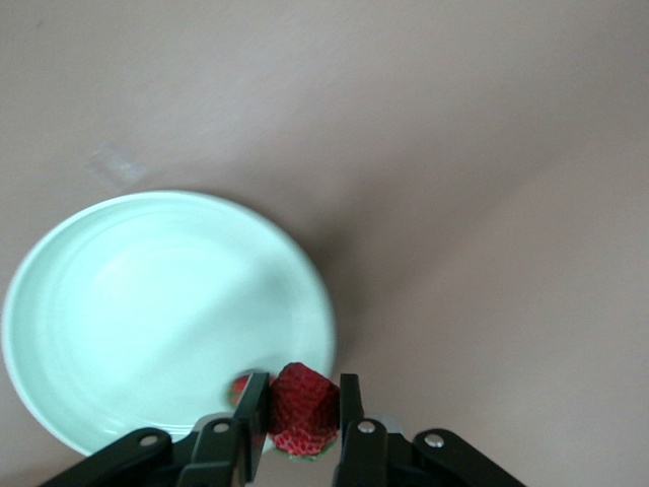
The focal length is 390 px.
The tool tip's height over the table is 12 cm.
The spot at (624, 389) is 0 cm above the table.
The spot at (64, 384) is 2 cm above the table.
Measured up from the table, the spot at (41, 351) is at 2 cm.
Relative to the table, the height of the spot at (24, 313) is 2 cm.
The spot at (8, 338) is 3 cm above the table.
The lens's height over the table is 26 cm.
